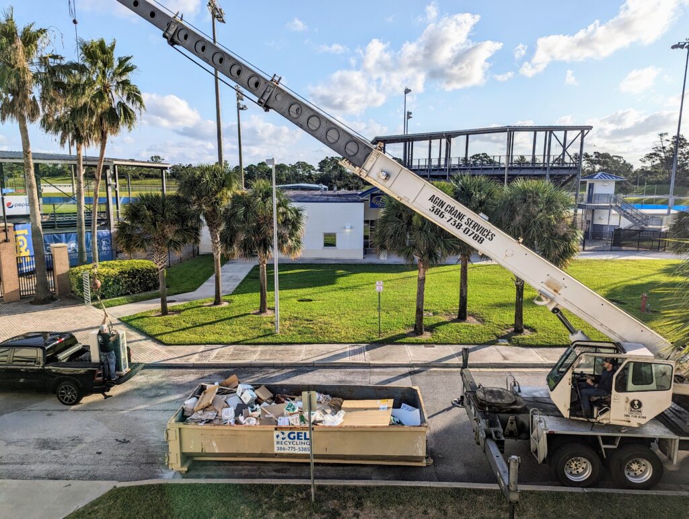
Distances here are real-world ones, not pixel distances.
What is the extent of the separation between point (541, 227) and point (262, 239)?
10.6 meters

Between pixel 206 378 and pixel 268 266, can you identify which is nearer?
pixel 206 378

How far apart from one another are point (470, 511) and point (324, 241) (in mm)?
26475

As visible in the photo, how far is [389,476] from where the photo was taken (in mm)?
8289

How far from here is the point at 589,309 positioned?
8281 millimetres

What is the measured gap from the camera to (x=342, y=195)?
34156 millimetres

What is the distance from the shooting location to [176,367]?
1390 cm

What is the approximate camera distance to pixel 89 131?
20.8m

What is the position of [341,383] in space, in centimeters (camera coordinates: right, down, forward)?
(-9, 361, 1282)

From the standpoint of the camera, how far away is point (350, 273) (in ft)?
91.2

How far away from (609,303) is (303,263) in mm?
24587

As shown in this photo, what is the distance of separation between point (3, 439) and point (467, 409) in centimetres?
1018

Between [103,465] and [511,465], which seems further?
[103,465]

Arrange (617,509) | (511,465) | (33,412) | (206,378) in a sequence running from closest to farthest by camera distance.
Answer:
(511,465), (617,509), (33,412), (206,378)

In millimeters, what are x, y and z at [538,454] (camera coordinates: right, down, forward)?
(3545, 3551, 8039)

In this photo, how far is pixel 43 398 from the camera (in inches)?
462

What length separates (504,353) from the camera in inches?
580

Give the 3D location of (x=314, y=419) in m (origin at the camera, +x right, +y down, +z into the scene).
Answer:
(-0.60, 3.18, 8.78)

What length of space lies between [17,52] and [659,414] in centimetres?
2459

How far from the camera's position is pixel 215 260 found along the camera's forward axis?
2025cm

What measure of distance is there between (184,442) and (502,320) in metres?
13.6

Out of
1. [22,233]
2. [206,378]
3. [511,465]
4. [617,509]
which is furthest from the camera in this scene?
[22,233]

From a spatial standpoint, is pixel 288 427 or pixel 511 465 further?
pixel 288 427
